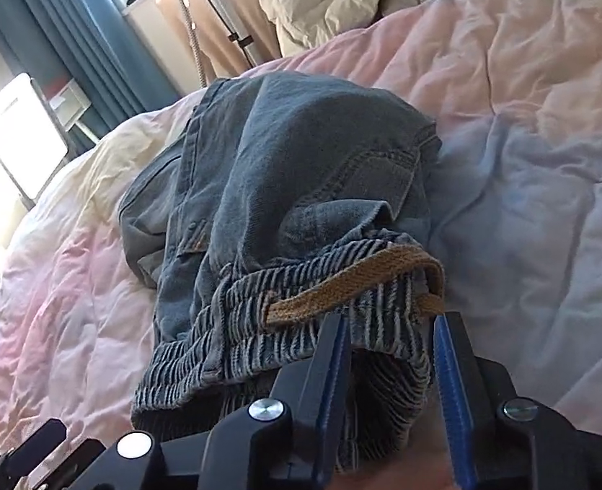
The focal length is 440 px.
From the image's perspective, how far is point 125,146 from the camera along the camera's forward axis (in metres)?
0.67

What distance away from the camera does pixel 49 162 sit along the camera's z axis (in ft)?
4.51

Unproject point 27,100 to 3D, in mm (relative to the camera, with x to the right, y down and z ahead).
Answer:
(-982, -464, 1274)

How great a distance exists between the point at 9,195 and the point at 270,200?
61.18 inches

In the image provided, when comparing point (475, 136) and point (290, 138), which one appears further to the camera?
point (475, 136)

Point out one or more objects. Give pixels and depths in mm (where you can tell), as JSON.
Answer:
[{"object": "jeans", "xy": [289, 172]}, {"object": "tan drawstring", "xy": [360, 282], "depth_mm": 163}]

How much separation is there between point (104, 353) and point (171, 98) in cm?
166.5

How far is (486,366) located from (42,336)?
53.2 centimetres

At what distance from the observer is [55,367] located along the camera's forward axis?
1.394 ft

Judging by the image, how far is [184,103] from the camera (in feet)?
2.20

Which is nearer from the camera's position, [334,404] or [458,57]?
[334,404]

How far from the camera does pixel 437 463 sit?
7.64 inches

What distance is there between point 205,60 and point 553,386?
1598 mm

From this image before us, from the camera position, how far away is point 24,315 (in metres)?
0.55

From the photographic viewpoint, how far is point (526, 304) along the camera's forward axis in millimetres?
236

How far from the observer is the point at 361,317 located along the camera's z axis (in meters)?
0.16

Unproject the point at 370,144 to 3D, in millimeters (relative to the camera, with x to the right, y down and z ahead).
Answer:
(42, -62, 268)

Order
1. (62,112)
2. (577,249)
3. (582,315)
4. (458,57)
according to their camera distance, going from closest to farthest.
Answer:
(582,315) < (577,249) < (458,57) < (62,112)
